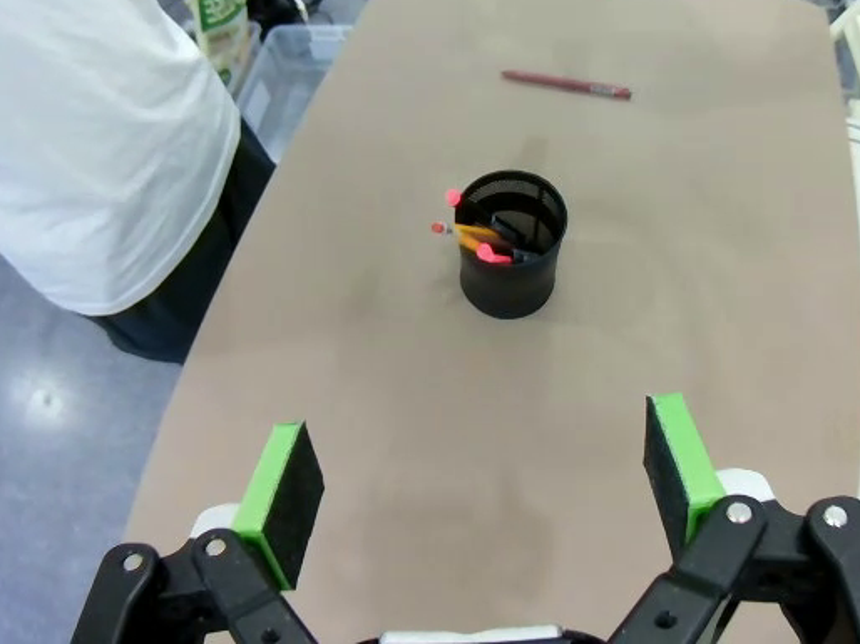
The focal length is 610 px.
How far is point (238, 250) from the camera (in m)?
0.543
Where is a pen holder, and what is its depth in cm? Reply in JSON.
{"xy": [514, 201], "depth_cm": 48.0}
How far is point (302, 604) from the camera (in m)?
0.401
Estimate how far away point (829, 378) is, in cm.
47.3
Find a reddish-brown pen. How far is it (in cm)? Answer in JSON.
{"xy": [589, 87], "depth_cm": 62.4}
